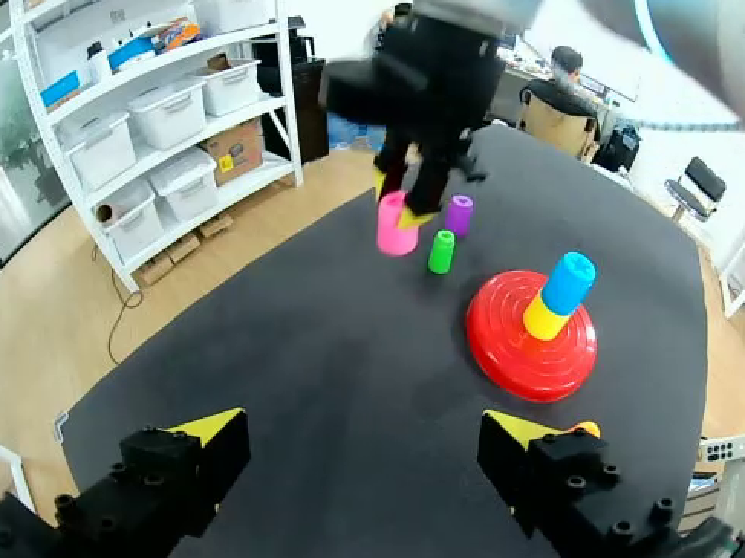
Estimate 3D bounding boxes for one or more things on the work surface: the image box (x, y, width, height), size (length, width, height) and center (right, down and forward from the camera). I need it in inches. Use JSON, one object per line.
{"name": "green cylinder", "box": [428, 229, 28, 46], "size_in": [1.1, 1.0, 2.0], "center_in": [3.4, -1.3, 15.9]}

